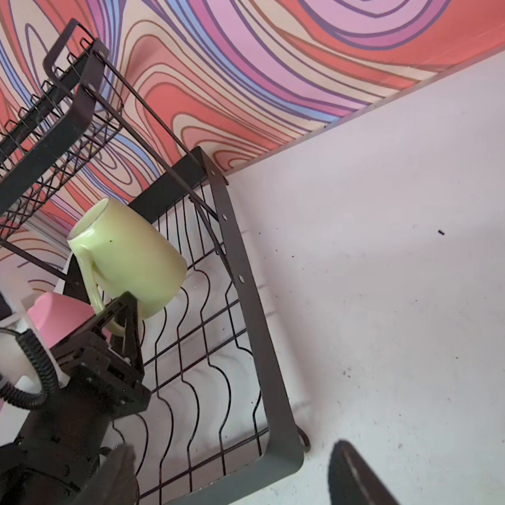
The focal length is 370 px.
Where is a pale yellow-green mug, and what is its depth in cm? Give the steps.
Pixel: (124, 255)
Edge pixels: (88, 296), (155, 229)
Size in the image = √((155 - 88)² + (296 - 229)²) = 95 px
True size ≈ 9.0 cm
Distance from the camera = focal length × true size / size in the image = 370 × 9.0 / 95 = 35.1 cm
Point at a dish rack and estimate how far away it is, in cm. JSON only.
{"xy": [218, 439], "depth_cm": 31.8}
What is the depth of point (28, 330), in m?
0.240
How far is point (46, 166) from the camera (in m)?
0.285
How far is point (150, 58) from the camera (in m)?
0.496
